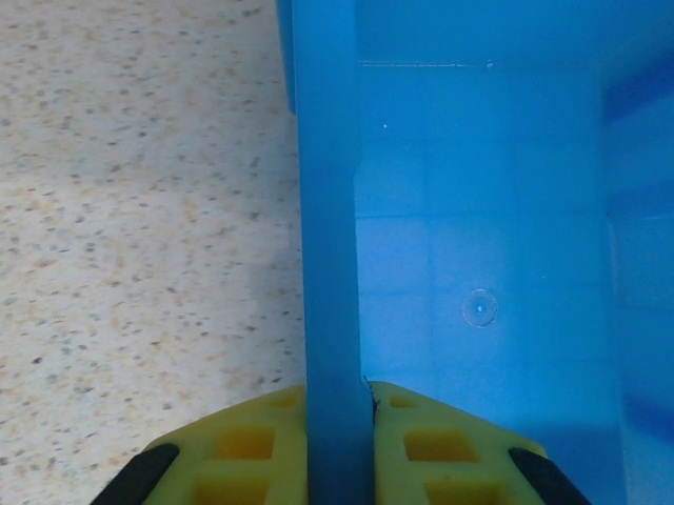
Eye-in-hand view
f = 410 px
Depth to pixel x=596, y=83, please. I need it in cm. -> 17.2 centimeters.
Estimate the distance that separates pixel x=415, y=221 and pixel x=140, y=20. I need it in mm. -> 148 millimeters.
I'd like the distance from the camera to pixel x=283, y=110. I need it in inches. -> 7.2 inches.
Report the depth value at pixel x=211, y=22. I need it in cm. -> 18.1 centimeters.
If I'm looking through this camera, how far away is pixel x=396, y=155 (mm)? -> 164 millimeters.
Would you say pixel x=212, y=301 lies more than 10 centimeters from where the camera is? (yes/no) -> Yes.
